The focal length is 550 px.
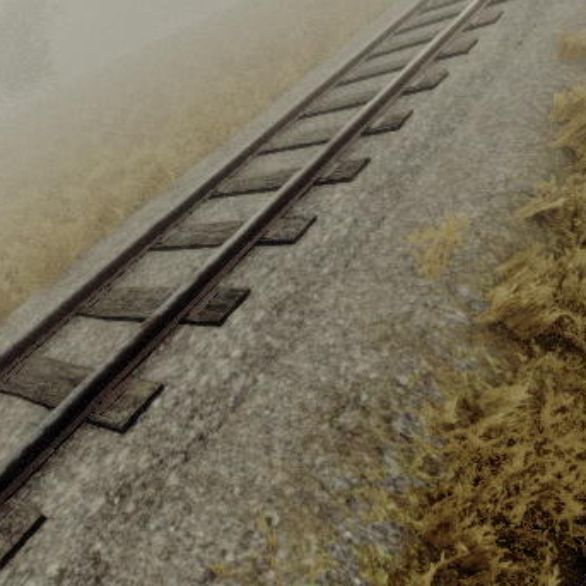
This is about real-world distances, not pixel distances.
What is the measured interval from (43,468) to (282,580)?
194 centimetres

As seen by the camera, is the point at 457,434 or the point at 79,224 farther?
the point at 79,224

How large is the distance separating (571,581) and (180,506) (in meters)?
2.02

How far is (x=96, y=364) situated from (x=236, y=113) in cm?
808

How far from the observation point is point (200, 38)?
2941 centimetres

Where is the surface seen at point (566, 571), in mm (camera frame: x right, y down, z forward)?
(1312, 1379, 2828)

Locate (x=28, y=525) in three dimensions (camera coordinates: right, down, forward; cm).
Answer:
(-163, 143, 301)

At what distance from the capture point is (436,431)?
341 cm

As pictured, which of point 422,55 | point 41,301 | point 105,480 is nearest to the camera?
point 105,480

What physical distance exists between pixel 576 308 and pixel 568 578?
1891 mm

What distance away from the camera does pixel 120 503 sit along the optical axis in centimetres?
313

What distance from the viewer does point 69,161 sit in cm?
1393

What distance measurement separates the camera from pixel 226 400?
3766mm

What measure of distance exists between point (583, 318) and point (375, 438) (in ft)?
5.49

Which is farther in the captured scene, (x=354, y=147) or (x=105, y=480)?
(x=354, y=147)

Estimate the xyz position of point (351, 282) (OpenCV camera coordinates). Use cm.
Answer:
(44, -6, 467)

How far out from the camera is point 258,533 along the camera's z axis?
111 inches

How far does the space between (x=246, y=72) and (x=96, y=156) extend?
502 cm

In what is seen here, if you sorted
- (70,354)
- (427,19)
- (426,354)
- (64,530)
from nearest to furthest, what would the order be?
(64,530), (426,354), (70,354), (427,19)

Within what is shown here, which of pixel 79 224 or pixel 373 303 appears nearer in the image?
pixel 373 303

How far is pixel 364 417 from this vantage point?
338cm

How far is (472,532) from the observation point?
8.57 ft

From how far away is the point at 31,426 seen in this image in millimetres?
4013
